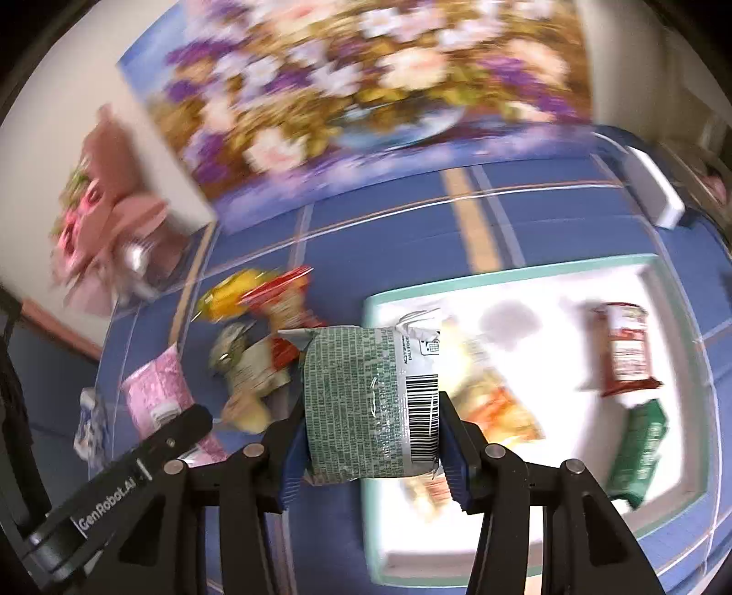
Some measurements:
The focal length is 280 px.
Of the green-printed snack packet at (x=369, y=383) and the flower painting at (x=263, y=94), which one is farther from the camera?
The flower painting
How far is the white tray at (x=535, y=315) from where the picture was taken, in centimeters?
About 20.5 cm
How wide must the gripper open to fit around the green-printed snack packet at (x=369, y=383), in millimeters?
About 45 mm
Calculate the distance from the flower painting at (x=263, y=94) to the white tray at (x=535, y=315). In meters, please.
About 0.378 m
